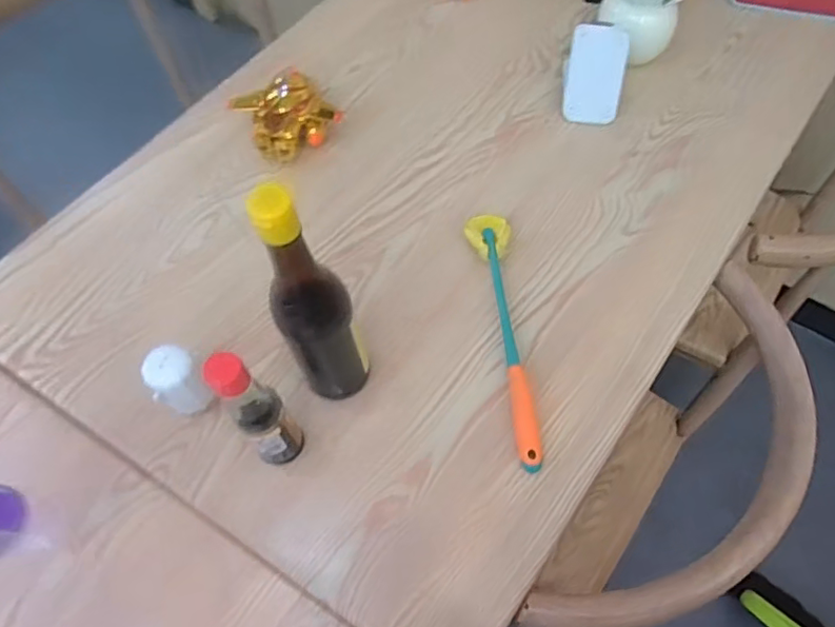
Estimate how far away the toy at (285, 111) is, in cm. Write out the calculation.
Opposite edges: (273, 78), (319, 147)
Real size parallel to the image plane ≈ 10.3 cm
Size in pixels = √((319 − 273)² + (147 − 78)²) = 83 px
Focal length ≈ 600 px
Distance from the camera = focal length × real size ÷ size in pixels = 600 × 10.3 ÷ 83 = 74.5 cm
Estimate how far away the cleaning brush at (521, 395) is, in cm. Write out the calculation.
Opposite edges: (487, 215), (524, 470)
Real size parallel to the image plane ≈ 28.2 cm
Size in pixels = √((524 − 487)² + (470 − 215)²) = 258 px
Distance from the camera = focal length × real size ÷ size in pixels = 600 × 28.2 ÷ 258 = 65.6 cm
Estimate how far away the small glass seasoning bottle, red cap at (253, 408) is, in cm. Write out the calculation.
Opposite edges: (214, 352), (293, 461)
Real size parallel to the image plane ≈ 11.7 cm
Size in pixels = √((293 − 214)² + (461 − 352)²) = 135 px
Distance from the camera = focal length × real size ÷ size in pixels = 600 × 11.7 ÷ 135 = 52.0 cm
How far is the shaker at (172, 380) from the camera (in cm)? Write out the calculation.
Opposite edges: (154, 348), (201, 413)
Real size parallel to the image plane ≈ 7.9 cm
Size in pixels = √((201 − 154)² + (413 − 348)²) = 80 px
Distance from the camera = focal length × real size ÷ size in pixels = 600 × 7.9 ÷ 80 = 59.2 cm
